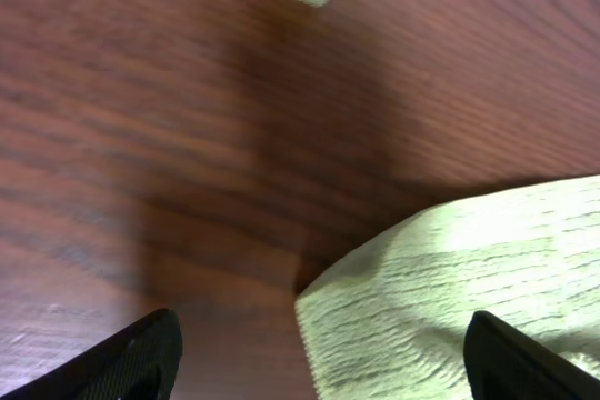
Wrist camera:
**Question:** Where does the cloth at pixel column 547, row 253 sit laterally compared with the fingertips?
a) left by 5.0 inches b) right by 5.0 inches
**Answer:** b) right by 5.0 inches

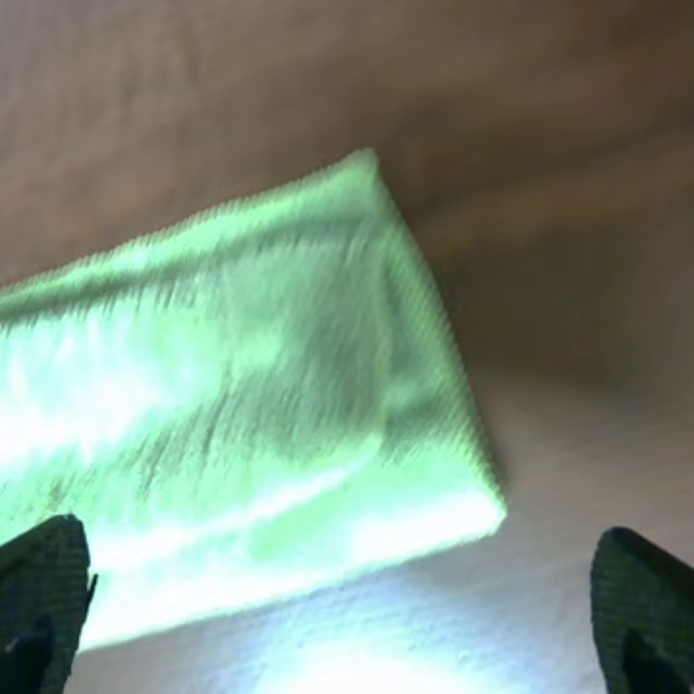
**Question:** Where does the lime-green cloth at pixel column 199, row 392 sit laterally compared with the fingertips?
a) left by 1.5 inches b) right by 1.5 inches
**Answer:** a) left by 1.5 inches

